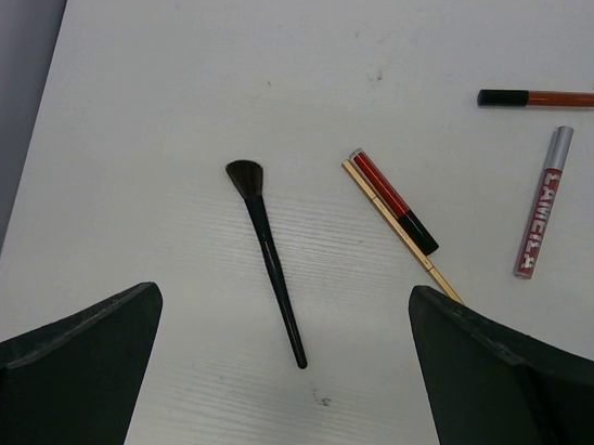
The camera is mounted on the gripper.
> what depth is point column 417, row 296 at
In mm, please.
141
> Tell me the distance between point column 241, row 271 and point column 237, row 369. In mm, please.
78
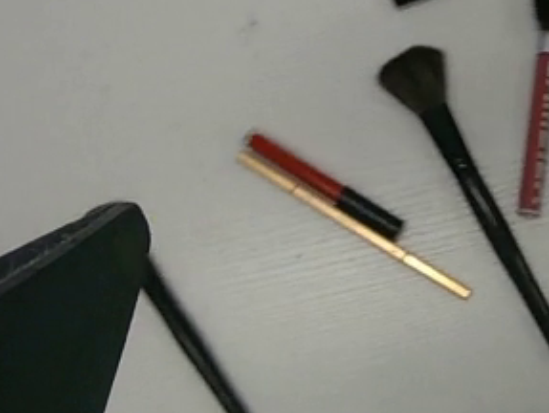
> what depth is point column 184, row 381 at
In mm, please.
426
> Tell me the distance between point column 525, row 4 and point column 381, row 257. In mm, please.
170
